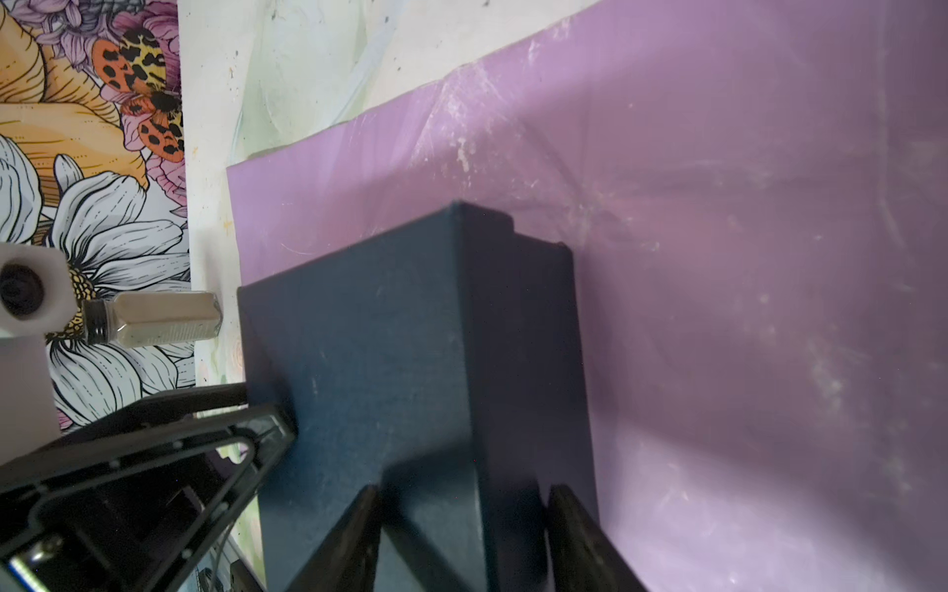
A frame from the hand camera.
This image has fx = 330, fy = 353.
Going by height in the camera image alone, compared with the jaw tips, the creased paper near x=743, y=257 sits higher.
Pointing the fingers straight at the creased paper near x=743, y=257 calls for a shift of 8.5 centimeters right and 5.7 centimeters up.
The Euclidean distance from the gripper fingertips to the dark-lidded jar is 40.9 centimeters.
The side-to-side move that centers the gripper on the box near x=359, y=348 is 3.0 centimeters left.
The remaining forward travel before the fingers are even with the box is 2.3 centimeters.
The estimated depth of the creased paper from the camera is 9.9 centimeters.
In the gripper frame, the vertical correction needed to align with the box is 3.4 centimeters up.
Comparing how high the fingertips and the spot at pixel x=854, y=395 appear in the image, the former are lower.
